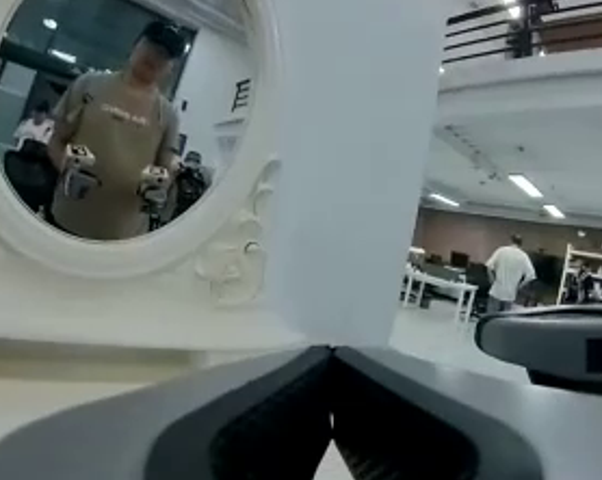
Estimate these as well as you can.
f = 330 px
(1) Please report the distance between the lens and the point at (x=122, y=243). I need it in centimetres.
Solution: 53.4
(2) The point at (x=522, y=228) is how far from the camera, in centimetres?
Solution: 522.1
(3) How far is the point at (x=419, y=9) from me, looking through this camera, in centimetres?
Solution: 91.5
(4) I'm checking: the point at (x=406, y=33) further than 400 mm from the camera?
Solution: yes
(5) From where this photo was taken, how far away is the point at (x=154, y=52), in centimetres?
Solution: 51.1
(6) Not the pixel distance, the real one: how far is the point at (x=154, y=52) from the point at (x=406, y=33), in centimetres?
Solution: 79.2
